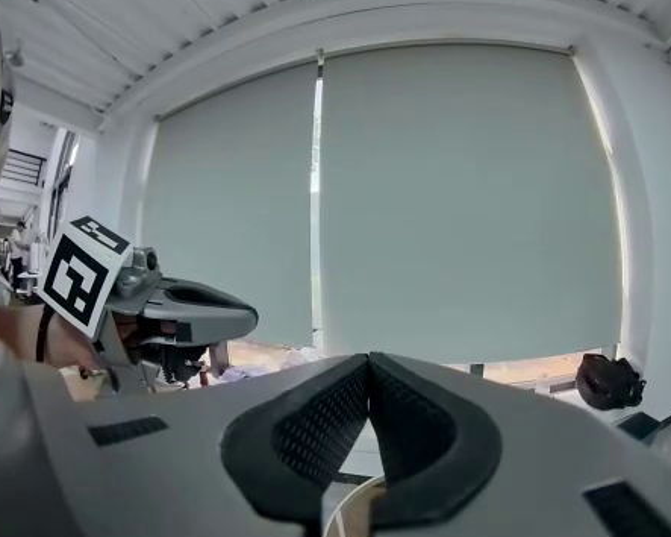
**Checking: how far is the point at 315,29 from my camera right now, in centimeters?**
Looking through the camera, the point at 315,29 is about 105.9 cm away.

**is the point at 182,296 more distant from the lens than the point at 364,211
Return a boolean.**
false

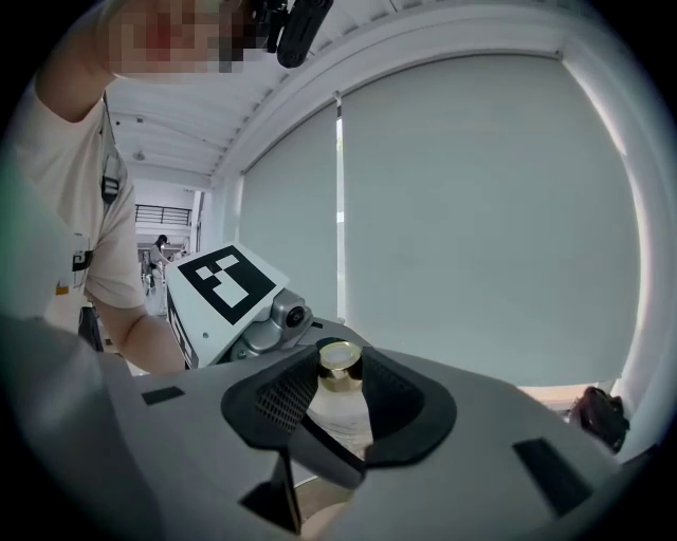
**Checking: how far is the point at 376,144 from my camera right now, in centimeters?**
Looking through the camera, the point at 376,144 is about 83.0 cm away.

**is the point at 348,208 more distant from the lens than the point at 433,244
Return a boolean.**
true

